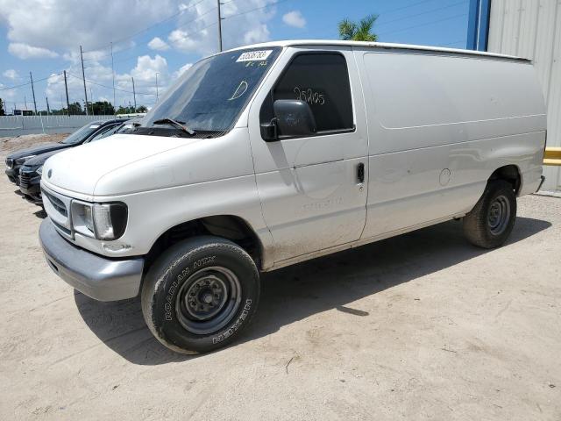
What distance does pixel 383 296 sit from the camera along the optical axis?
4.30 m

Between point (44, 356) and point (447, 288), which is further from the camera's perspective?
point (447, 288)

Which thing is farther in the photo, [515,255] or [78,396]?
[515,255]

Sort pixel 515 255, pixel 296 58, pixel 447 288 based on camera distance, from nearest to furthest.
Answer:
1. pixel 296 58
2. pixel 447 288
3. pixel 515 255

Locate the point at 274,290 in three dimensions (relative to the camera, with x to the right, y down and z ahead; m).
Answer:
(-0.06, 0.79, 4.52)

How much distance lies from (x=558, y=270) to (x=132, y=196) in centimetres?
437

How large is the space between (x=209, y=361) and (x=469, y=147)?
11.0 feet

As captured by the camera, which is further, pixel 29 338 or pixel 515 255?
pixel 515 255

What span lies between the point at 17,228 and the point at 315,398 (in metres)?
6.35

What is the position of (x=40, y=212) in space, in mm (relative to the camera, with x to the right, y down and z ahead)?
(-4382, 40, 8422)

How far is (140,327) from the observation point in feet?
12.6

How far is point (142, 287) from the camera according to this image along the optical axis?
129 inches

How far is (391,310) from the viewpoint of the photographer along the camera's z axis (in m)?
4.00

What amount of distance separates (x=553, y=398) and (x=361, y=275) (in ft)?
7.36

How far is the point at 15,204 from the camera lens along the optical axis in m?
9.41

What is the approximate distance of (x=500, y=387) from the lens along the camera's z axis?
2.89 metres

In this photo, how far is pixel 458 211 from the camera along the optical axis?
16.5ft

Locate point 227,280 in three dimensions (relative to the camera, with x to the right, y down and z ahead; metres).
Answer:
(-0.40, 0.52, 3.43)

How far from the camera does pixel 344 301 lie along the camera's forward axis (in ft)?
13.9

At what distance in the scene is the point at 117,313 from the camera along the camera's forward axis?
162 inches

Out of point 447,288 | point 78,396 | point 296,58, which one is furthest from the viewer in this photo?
point 447,288

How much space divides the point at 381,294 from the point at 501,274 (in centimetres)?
141

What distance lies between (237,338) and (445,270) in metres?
2.52
